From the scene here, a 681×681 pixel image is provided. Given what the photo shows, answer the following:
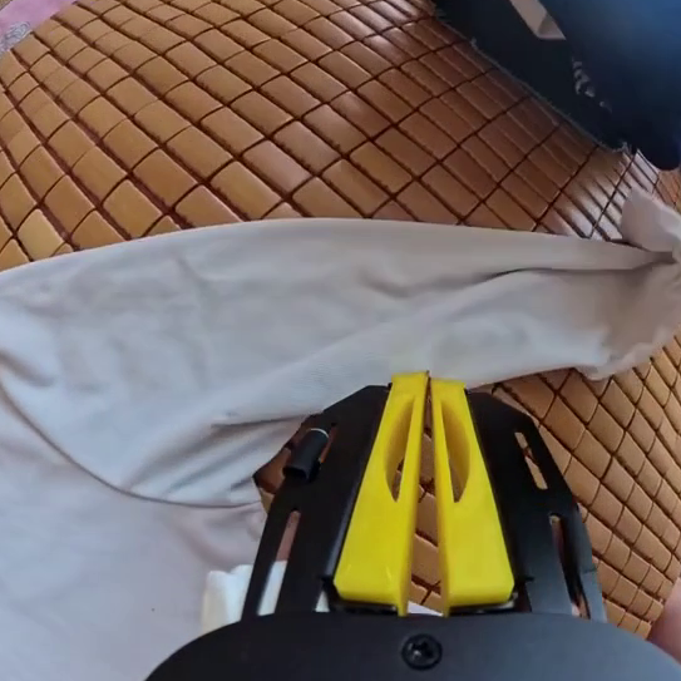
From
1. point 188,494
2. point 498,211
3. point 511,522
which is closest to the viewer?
point 511,522

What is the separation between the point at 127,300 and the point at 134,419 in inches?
2.52

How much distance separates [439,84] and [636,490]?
0.409 meters

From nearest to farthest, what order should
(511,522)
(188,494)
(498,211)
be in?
(511,522)
(188,494)
(498,211)

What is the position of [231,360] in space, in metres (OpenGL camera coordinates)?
(-0.059, -0.010, -0.190)

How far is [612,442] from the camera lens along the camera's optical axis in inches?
8.69

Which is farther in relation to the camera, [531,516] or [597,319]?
[597,319]

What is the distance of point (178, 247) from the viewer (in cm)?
19.6

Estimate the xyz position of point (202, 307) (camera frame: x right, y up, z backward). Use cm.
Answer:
(-7.7, 1.8, -19.3)

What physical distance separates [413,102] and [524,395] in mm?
246

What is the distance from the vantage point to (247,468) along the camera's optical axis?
0.597 feet

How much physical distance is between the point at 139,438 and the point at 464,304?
0.206m

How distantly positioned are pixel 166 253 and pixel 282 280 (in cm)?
7.1

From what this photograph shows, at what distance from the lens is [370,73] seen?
24.8 centimetres

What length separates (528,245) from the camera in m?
0.224

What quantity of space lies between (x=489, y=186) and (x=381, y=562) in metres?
0.270

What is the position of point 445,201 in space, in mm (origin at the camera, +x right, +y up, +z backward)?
(71, 101, -235)

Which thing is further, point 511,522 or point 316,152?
point 316,152

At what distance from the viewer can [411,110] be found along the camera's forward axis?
0.246m

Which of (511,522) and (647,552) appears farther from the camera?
(647,552)

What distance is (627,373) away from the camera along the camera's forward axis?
0.770ft

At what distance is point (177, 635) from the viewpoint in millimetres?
156

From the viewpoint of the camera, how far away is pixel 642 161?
11.85 inches
